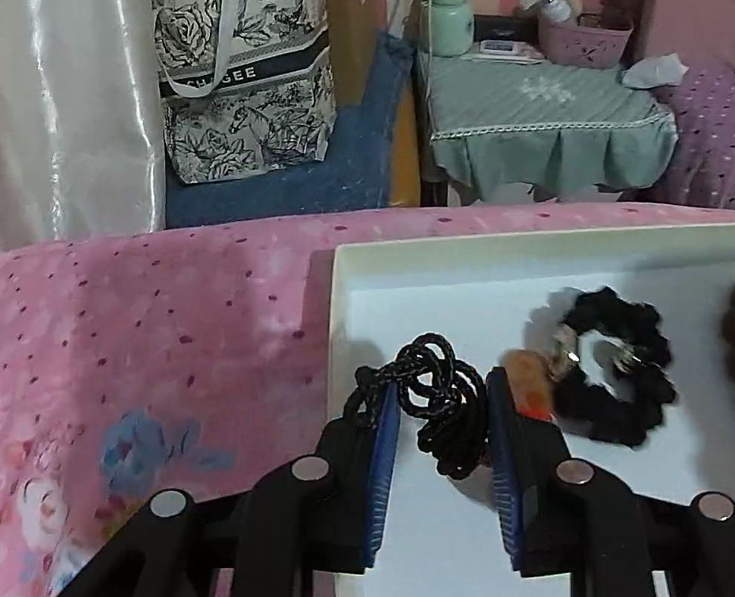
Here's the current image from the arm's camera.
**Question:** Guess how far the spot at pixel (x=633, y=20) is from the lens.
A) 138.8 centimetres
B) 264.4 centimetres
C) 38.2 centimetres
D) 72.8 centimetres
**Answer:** D

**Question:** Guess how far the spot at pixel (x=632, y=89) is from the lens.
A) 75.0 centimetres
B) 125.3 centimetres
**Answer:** A

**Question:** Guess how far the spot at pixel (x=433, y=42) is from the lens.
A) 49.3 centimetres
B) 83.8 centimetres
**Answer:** B

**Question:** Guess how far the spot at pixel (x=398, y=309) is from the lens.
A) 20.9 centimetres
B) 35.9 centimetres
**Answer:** A

